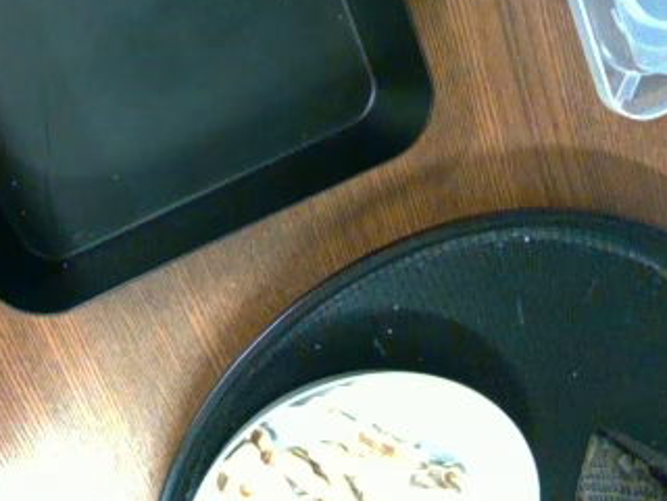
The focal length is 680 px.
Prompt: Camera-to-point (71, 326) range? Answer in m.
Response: 0.296 metres.

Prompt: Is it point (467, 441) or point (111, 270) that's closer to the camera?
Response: Point (111, 270).

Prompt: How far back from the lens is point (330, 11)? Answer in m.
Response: 0.288 metres.

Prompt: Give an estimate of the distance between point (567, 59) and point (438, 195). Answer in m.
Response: 0.086 metres.

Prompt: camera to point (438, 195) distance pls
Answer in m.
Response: 0.326 metres.

